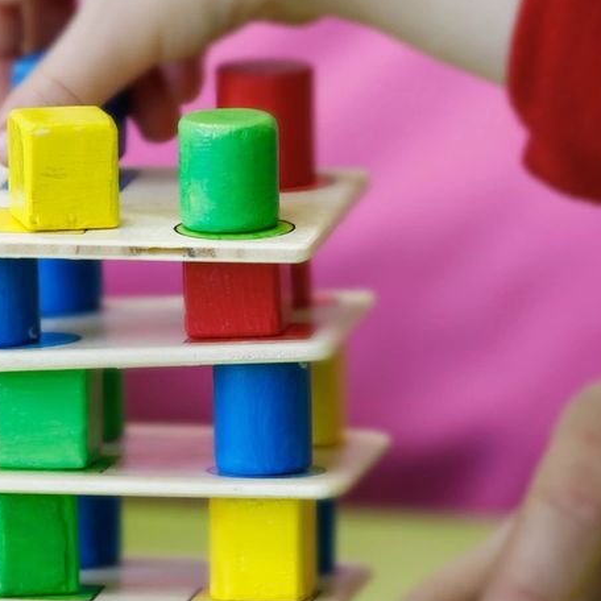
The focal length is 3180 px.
the yellow wooden cube at pixel <62, 168> width estimate:
2.2 cm
the red wooden cylinder at pixel <280, 104> long side:
2.9 cm
object width the red wooden cylinder at pixel <280, 104>:
1.9 cm
the green wooden block at pixel <228, 171> breadth:
1.9 cm
sensor-to-red wooden cylinder at pixel <280, 104> distance:
67.2 cm
